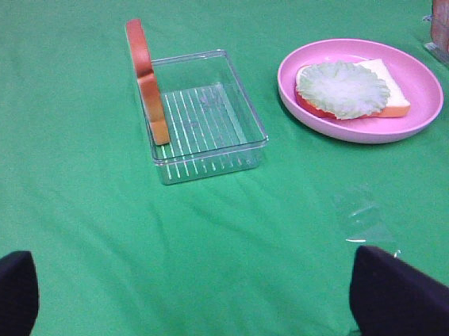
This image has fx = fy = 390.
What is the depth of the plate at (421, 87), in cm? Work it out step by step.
Actual size ≈ 21.1 cm
Edge pixels: (278, 91), (442, 91)
Apparent size = 442 - 278 = 164 px
Depth = focal length * actual size / apparent size = 390 * 21.1 / 164 = 50.2 cm
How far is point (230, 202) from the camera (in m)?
0.442
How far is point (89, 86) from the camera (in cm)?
59.0
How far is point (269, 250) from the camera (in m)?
0.401
